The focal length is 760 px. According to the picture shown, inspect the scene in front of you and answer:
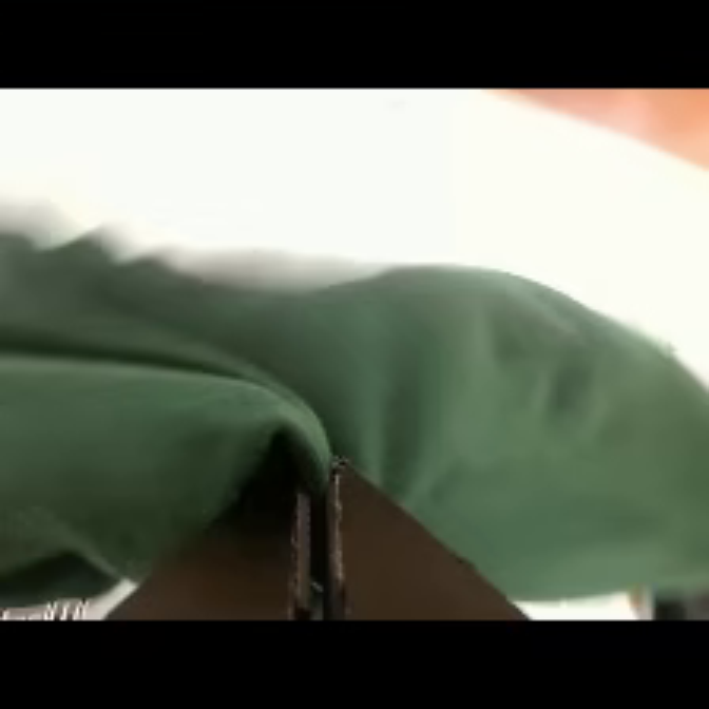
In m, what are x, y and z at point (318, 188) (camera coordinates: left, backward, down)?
(0.010, -0.587, -0.138)

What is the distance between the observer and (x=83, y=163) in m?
0.48

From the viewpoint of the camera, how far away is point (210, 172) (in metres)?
0.54

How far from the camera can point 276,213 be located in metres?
0.57

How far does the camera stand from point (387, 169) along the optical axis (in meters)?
0.61

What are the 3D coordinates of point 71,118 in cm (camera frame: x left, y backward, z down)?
(16.1, -47.3, -15.5)

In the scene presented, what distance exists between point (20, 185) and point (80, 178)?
3.9 centimetres

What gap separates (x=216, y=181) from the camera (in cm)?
54.1

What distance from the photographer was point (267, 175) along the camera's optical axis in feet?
1.86

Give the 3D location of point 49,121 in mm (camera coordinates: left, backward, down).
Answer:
(172, -463, -150)

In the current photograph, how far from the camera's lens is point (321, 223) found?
1.920 feet

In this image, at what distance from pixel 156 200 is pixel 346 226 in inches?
6.16

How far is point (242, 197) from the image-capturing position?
1.813 ft

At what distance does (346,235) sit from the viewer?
59.6 cm

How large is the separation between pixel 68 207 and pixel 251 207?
0.14 meters
